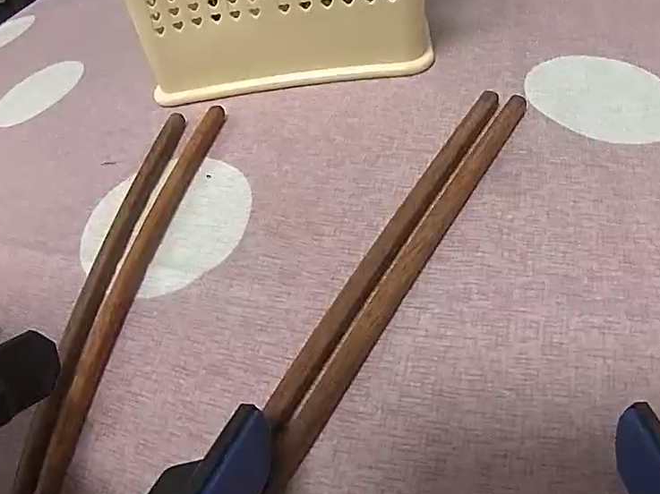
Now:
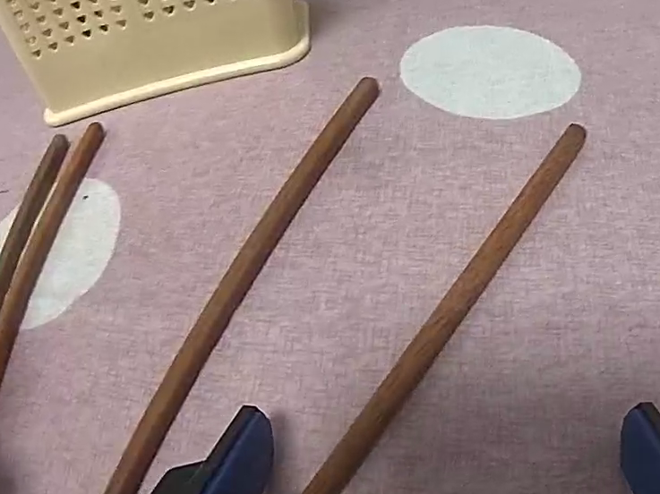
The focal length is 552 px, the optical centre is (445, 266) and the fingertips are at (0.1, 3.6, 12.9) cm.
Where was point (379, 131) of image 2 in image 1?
[513, 145]
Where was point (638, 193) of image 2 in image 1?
out of view
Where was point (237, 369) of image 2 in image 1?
[390, 351]
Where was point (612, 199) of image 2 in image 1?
out of view
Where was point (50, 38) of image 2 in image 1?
[176, 16]
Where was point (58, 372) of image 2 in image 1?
[183, 343]
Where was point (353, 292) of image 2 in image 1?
[502, 286]
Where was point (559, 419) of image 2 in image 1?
out of view
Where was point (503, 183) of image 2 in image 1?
[630, 200]
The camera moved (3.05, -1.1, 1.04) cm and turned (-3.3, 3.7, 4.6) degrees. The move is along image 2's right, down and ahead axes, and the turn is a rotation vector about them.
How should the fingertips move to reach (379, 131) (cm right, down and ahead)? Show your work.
Match in image 1: (513, 145)
Lens distortion: small
With the camera's turn undone = (513, 145) rotated by (3.3, -3.7, -4.6) degrees = (467, 108)
Disparity in x = 467 - 379 = 88 px
Pixels from centre = 467 - 445 = 22 px
Depth = (focal length · move right - pixels from centre · move ahead) / disparity = (552 · 3.05 - 22 · 1.04) / 88 = (1683.6 - 22.88) / 88 = 1660.72 / 88 = 18.9 cm
Right of the camera = (x - centre x) · depth / focal length = (379 - 445) · 18.9 / 552 = -2.3 cm
Down from the camera = (y - centre y) · depth / focal length = (131 - 266) · 18.9 / 552 = -4.6 cm
Offset = (right, down, depth) - fingertips = (-2.3, -4.6, 18.9) - (0.1, 3.6, 12.9) = (-2.4, -8.2, 6.0) cm
Would closing now pinch that exact spot? no
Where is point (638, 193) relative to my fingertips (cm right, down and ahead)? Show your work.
Match in image 1: out of view, so can't triangulate
Depth ≈ 16.6 cm
Right of the camera ≈ 6.1 cm
Down from the camera ≈ -2.3 cm
Offset = (right, down, depth) - fingertips = (6.1, -2.3, 16.6) - (0.1, 3.6, 12.9) = (6.0, -5.9, 3.7) cm
Would closing now pinch that exact spot? no
